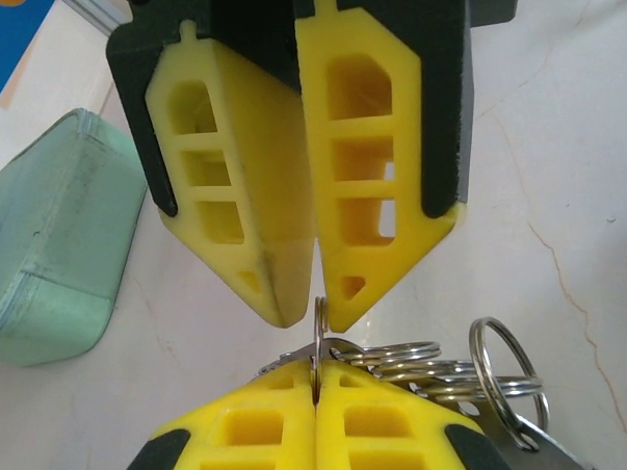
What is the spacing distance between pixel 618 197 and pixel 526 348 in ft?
0.26

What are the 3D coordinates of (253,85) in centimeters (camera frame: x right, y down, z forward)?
(-1.2, -3.1, 8.3)

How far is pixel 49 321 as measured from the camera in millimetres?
351

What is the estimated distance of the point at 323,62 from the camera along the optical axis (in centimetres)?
6.6

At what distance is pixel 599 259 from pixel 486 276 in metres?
0.05

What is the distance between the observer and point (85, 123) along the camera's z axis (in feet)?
1.38

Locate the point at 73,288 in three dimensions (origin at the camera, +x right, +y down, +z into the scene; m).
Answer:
(-0.217, 0.048, 0.366)

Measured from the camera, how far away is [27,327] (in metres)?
0.34

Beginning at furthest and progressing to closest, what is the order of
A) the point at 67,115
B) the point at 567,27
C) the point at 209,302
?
the point at 67,115 > the point at 209,302 > the point at 567,27

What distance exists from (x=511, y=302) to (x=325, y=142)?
0.504 ft

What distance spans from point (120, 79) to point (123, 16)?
84.8 centimetres

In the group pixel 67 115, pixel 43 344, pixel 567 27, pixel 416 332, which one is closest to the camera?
pixel 416 332

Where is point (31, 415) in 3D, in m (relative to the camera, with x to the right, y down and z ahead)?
(-0.282, 0.180, 0.405)

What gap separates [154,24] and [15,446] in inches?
19.01

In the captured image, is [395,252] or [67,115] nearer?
[395,252]

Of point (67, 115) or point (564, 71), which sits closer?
point (564, 71)

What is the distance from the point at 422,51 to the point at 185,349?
0.29 meters

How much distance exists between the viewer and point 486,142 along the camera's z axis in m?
0.23

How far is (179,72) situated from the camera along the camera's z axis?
0.250 ft

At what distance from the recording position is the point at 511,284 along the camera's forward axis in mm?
190

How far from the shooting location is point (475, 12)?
3.72 inches

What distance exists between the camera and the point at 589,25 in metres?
0.22
